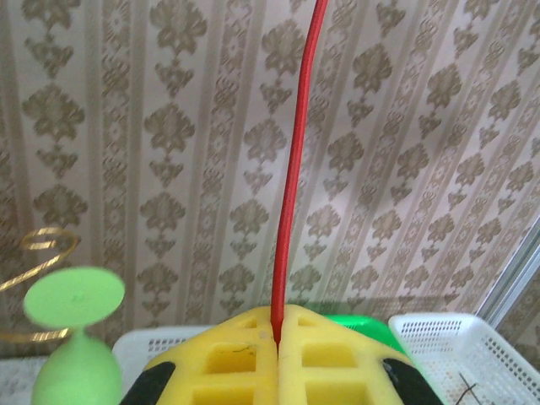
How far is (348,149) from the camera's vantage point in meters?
0.551

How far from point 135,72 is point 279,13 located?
202mm

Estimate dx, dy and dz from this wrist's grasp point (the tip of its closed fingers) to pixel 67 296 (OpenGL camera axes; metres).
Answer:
(-0.179, -0.046, -0.187)

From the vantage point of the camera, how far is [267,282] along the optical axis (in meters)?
0.644

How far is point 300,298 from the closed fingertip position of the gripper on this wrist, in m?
0.620

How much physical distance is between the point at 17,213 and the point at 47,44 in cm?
23.9

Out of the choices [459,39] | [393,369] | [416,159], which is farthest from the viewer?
[416,159]

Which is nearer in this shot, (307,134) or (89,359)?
(89,359)

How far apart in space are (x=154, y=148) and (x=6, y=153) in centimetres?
18.4

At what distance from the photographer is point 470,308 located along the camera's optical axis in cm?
87.6

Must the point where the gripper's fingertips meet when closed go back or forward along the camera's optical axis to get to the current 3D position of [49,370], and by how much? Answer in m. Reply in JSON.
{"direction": "forward", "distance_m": 0.205}

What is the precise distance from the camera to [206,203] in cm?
53.1

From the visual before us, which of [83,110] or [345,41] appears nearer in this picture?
[83,110]

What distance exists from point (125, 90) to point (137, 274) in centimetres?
30.4

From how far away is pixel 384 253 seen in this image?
27.20 inches

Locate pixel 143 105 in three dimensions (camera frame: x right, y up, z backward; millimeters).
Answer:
(-173, 130, -439)

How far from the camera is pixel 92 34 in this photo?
15.22 inches

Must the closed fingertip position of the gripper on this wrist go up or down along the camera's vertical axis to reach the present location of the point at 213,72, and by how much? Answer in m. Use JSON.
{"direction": "up", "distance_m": 0.210}

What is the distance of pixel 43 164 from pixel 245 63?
12.03 inches

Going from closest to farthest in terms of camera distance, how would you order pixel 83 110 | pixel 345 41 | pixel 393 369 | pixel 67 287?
1. pixel 393 369
2. pixel 67 287
3. pixel 83 110
4. pixel 345 41

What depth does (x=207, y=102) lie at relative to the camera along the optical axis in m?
0.458

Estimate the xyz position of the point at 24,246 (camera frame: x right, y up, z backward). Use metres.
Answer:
(-0.371, -0.065, -0.486)

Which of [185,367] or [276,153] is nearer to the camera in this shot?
[185,367]

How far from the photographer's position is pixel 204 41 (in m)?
0.421

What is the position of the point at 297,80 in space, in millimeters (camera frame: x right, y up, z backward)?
(35, 177, -475)

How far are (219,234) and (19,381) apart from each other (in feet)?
1.300

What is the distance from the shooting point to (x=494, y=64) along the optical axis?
0.544m
